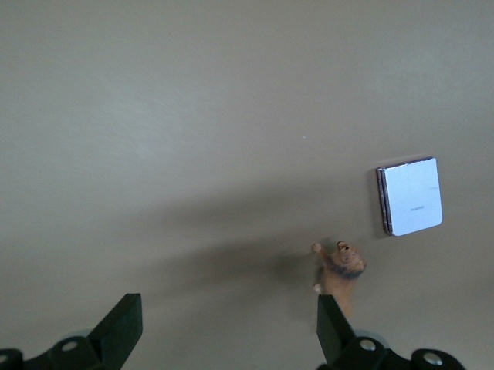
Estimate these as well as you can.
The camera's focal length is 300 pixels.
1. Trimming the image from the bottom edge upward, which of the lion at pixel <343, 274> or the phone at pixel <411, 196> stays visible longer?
The phone.
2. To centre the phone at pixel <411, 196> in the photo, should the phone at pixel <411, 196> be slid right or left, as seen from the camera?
Left.
